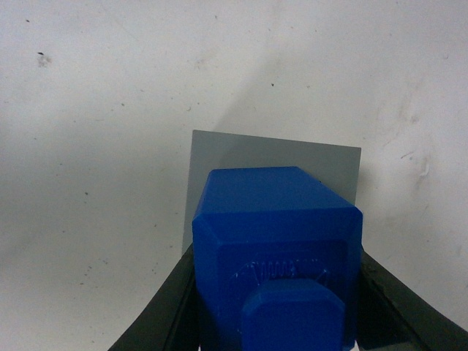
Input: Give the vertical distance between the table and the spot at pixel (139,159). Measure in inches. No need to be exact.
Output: 0 in
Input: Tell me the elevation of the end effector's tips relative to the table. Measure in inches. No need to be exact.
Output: 5 in
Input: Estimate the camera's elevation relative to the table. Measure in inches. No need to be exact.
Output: 9 in
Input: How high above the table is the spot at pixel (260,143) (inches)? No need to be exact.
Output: 3 in
